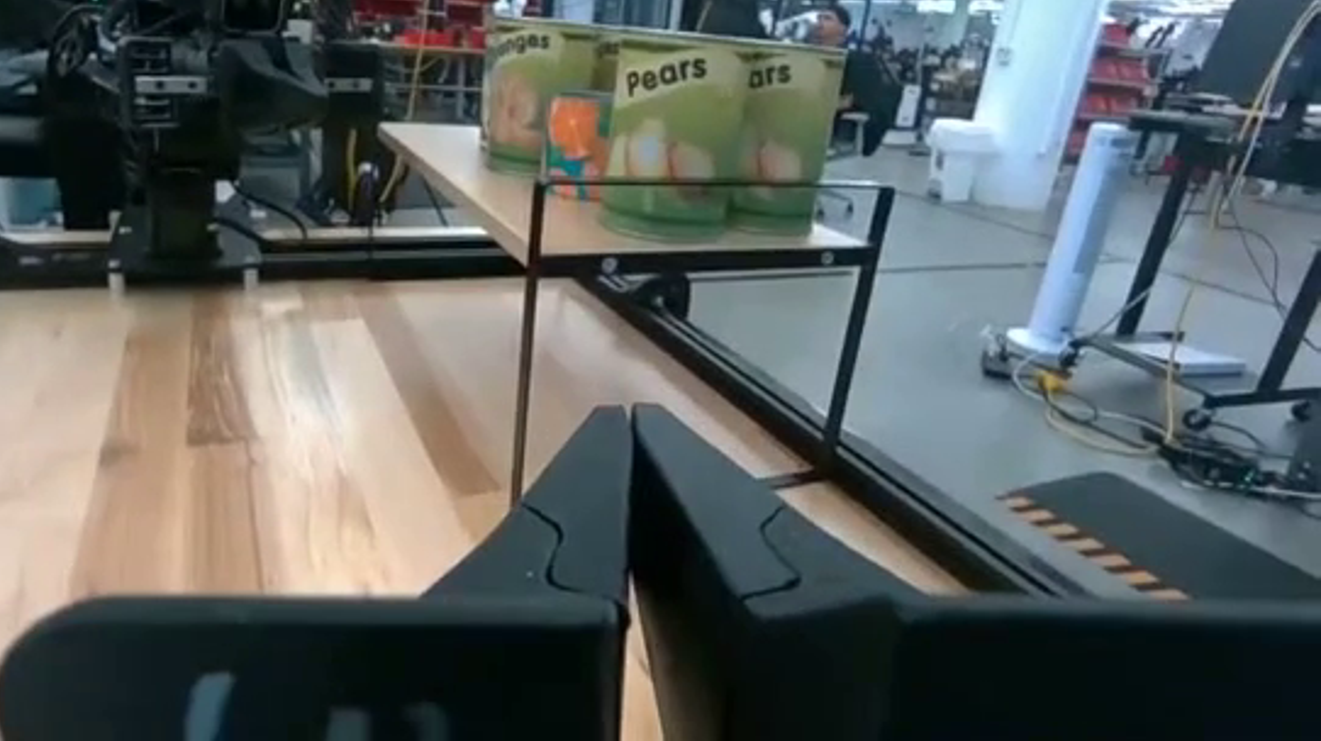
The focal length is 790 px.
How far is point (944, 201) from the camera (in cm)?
543.0
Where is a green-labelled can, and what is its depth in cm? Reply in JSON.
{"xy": [678, 96], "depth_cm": 37.1}
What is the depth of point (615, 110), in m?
0.391
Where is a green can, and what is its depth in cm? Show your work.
Position in the image: (537, 49)
Edges: (525, 171), (545, 21)
Span in the image = √((545 - 525)² + (171 - 21)²) = 151 px
Physical span ≈ 9.5 cm
Depth = focal length × physical span / span in the image = 790 × 9.5 / 151 = 49.7 cm
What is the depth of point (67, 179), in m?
0.998
